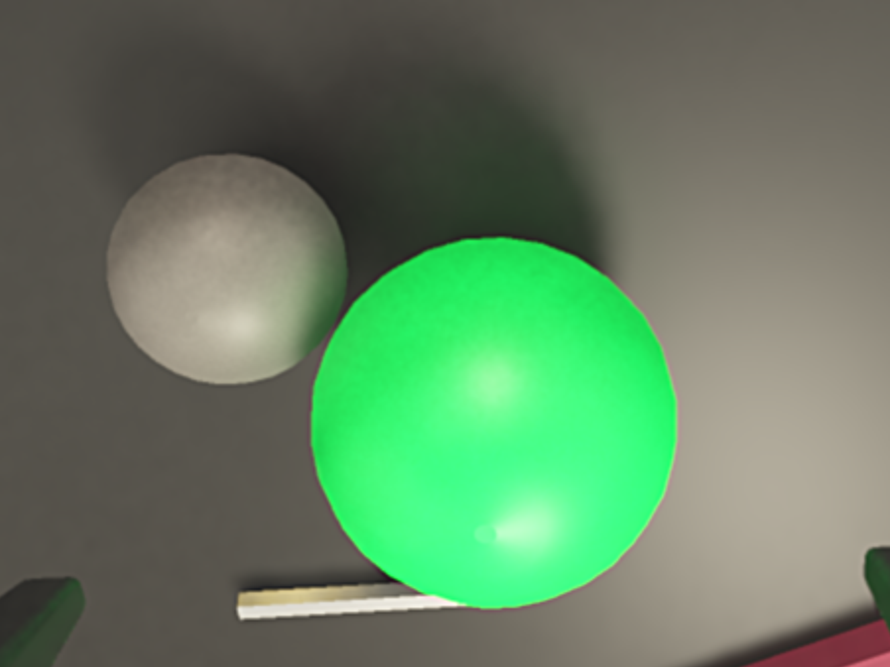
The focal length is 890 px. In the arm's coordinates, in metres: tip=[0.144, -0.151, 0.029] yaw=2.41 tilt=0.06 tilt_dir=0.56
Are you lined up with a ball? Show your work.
Ball: at (495, 422)
Spot straight below the gripper: (482, 439)
Error right in the image ≈ 0.002 m
Error up in the image ≈ 0.002 m
Image right, in the arm's axes = (cos(yaw), sin(yaw)) = (cos(2.41), sin(2.41)) = (-0.744, 0.668)
Image up, in the arm's axes = (-sin(yaw), cos(yaw)) = (-0.668, -0.744)
Move = error right × image right + error up × image up = 0.002 × (-0.744, 0.668) + 0.002 × (-0.668, -0.744) = (-0.003, 0.000) m
Target = tip + move = (0.144, -0.151) + (-0.003, 0.000) = (0.141, -0.151) m
Length of the move = √((-0.003)² + 0.000²) = 0.003 m
Lined up (within 0.02 m)? 0.003 < 0.02, so yes
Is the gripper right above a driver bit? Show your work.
Driver bit: at (333, 599)
Spot straight below the gripper: (482, 439)
Error right in the image ≈ -0.046 m
Error up in the image ≈ -0.083 m
Image right, in the arm's axes = (cos(yaw), sin(yaw)) = (cos(2.41), sin(2.41)) = (-0.744, 0.668)
Image up, in the arm's axes = (-sin(yaw), cos(yaw)) = (-0.668, -0.744)
Move = error right × image right + error up × image up = -0.046 × (-0.744, 0.668) + (-0.083) × (-0.668, -0.744) = (0.090, 0.031) m
Target = tip + move = (0.144, -0.151) + (0.090, 0.031) = (0.234, -0.120) m
Length of the move = √(0.090² + 0.031²) = 0.095 m
Lined up (within 0.02 m)? 0.095 ≥ 0.02, so no
